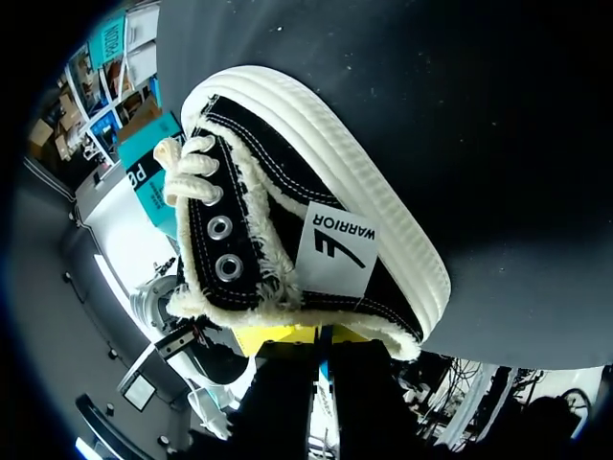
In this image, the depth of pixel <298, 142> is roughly 3.4 in.
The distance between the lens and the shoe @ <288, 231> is 3.5 in.
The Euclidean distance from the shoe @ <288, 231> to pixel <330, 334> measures 2.1 in.
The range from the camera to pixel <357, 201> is 3.6 in.
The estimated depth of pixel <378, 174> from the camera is 3.9 in.
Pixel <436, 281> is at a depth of 4.0 in.
